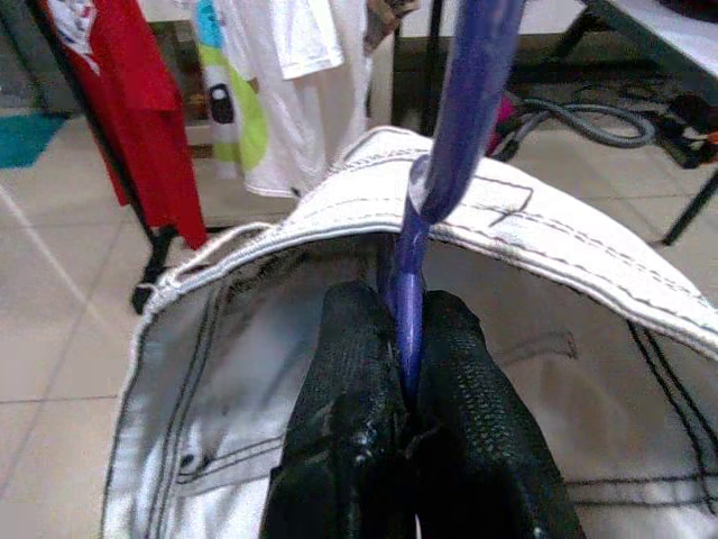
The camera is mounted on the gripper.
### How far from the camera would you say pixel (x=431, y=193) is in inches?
about 2.6 inches

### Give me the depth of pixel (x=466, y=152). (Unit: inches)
about 2.4 inches

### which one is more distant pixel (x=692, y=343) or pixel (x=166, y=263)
pixel (x=166, y=263)

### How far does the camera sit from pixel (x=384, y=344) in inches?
about 2.7 inches

